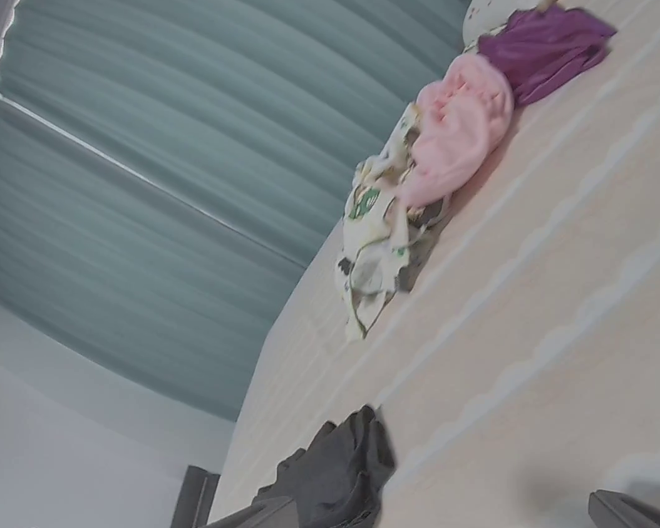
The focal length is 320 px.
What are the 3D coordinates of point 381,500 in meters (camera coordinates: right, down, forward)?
(0.026, 0.156, 0.180)

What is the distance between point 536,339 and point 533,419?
0.143ft

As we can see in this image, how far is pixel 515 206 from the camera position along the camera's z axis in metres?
0.23

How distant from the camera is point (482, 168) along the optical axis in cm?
32.5

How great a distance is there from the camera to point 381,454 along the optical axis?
0.662 feet

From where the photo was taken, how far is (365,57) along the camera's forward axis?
1428 mm

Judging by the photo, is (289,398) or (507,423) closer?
(507,423)

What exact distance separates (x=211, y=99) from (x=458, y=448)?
1817 mm

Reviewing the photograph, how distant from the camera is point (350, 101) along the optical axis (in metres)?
1.52

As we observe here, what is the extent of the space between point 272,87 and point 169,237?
39.19 inches

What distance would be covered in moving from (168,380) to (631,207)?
9.525ft

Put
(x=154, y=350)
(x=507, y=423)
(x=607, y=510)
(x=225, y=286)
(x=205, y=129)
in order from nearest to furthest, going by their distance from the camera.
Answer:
1. (x=607, y=510)
2. (x=507, y=423)
3. (x=205, y=129)
4. (x=225, y=286)
5. (x=154, y=350)

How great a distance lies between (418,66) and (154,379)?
8.970ft

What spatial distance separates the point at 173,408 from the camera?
8.028 ft

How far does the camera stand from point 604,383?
0.292 feet

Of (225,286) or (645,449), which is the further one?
(225,286)

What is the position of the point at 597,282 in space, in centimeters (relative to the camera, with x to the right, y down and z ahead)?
(12.3, 0.3, 11.9)

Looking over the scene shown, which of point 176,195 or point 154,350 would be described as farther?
point 154,350

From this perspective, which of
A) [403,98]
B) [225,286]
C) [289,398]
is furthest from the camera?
[225,286]

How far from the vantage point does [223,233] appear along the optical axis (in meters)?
1.89

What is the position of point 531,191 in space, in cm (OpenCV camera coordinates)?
(14.6, -6.1, 21.5)

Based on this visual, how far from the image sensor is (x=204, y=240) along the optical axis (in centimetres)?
192.4

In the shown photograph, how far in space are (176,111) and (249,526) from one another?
1.92 m
